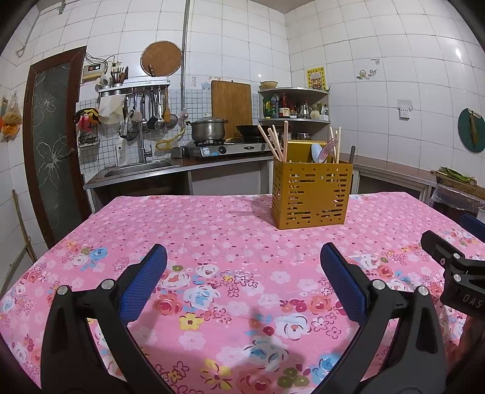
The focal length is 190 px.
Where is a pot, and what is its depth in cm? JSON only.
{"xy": [206, 129], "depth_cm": 121.3}
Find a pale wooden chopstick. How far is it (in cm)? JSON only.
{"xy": [270, 144], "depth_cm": 35.5}
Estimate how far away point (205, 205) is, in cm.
46.7
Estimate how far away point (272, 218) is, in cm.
39.6
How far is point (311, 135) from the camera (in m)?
1.939
